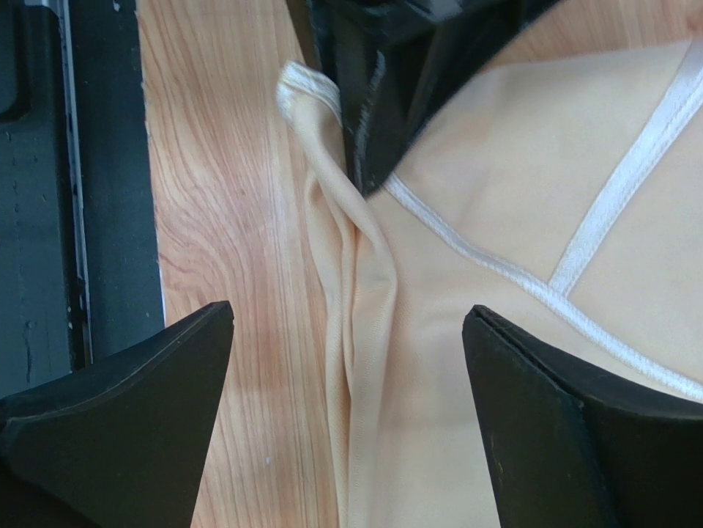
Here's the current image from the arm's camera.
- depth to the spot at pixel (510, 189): 22 centimeters
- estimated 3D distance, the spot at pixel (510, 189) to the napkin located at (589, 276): 6 centimeters
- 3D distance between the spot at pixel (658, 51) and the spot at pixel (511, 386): 22 centimeters
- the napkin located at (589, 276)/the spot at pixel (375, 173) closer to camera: The spot at pixel (375, 173)
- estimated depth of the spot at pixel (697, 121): 23 centimeters
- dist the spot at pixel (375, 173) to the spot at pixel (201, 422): 11 centimeters
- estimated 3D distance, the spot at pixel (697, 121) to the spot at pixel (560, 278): 11 centimeters
